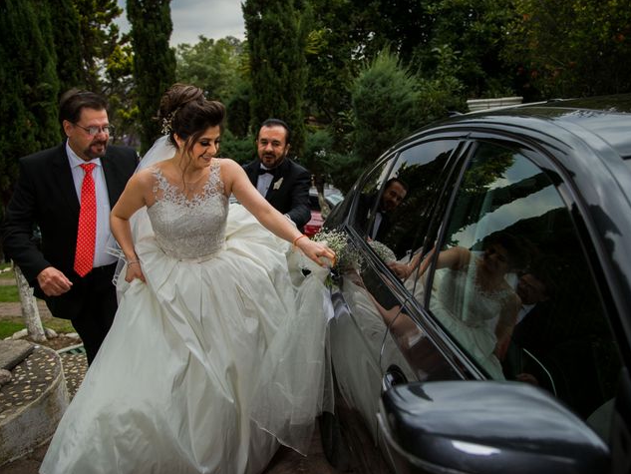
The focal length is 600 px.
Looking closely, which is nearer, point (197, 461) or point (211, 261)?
point (197, 461)

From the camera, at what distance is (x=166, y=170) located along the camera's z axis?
10.3 feet

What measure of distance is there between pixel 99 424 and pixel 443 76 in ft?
40.5

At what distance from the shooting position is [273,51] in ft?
46.0

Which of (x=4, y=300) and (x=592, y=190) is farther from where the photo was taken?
(x=4, y=300)

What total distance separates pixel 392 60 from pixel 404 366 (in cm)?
1033

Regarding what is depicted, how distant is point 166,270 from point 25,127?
3.10m

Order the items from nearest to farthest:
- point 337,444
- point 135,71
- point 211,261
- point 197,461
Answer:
point 337,444, point 197,461, point 211,261, point 135,71

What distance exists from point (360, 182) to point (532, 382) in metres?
1.96

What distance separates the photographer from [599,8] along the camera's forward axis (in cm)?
798

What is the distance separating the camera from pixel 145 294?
3.07 metres

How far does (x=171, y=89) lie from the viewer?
3355 mm

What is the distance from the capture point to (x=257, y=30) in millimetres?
14200

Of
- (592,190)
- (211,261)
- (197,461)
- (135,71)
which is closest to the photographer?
(592,190)

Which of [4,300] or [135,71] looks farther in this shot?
[135,71]

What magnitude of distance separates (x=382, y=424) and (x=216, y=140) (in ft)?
7.50

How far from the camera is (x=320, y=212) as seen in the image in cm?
1398

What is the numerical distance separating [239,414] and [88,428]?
681 mm

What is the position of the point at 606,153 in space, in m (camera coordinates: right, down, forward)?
(0.60, -0.17, 1.23)

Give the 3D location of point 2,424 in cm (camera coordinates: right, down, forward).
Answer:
(-164, 98, 313)

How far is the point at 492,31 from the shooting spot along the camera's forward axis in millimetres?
14024

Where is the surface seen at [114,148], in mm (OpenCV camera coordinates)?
(-1230, -542, 3652)

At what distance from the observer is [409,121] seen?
35.9 ft
